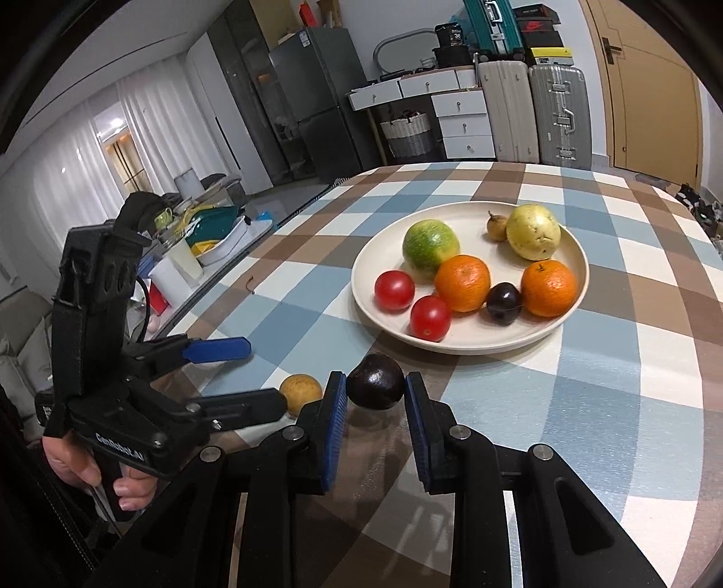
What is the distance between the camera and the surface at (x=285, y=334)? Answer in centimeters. 24.5
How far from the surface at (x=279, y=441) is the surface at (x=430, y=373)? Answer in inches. 4.7
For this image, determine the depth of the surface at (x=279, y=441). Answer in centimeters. 7.5
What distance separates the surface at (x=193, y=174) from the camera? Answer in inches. 47.1
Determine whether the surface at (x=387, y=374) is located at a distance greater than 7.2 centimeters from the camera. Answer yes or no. Yes
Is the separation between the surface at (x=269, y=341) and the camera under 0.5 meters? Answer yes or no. Yes
